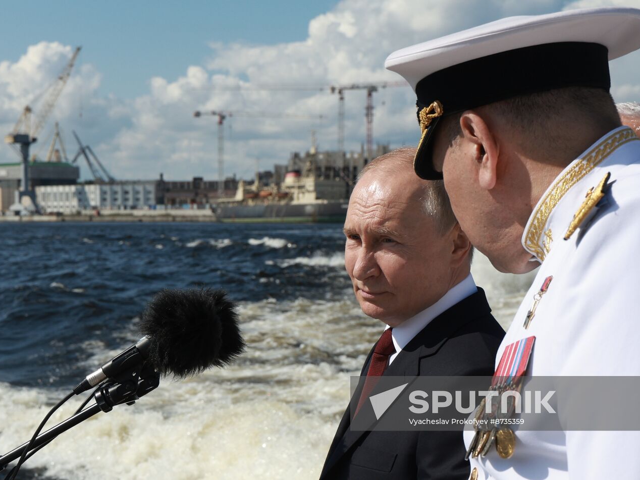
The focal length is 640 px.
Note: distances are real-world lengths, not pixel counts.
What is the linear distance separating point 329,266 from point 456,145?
791 inches

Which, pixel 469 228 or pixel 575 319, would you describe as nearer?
pixel 575 319

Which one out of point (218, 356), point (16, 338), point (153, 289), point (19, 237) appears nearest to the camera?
point (218, 356)

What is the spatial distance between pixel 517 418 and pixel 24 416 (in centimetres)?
623

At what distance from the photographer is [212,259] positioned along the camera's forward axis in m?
24.9

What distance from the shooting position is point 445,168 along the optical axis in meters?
1.11

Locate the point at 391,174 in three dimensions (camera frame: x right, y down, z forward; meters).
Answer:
(0.22, -0.20, 1.94)

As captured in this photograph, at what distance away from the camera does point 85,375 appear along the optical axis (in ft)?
25.9

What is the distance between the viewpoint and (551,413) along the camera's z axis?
0.86 m

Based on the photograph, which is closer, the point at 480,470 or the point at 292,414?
the point at 480,470

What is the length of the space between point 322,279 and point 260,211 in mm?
60535

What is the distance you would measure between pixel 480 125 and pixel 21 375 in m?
8.24

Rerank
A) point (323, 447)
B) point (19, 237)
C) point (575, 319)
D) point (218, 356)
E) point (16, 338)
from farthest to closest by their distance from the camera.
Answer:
point (19, 237) > point (16, 338) > point (323, 447) > point (218, 356) > point (575, 319)

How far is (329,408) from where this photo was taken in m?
5.77

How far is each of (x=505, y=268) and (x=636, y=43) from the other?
459 millimetres

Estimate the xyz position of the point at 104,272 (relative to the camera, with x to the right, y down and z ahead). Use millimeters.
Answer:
(-6654, 1014, 19788)

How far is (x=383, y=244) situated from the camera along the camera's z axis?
199 cm

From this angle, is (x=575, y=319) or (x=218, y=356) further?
(x=218, y=356)

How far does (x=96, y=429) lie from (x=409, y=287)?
4274 mm

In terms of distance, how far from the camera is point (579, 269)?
833 mm

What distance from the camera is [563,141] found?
96cm

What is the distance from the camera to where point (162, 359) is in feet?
5.76

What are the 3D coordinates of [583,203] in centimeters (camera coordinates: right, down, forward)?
(36, -5, 87)
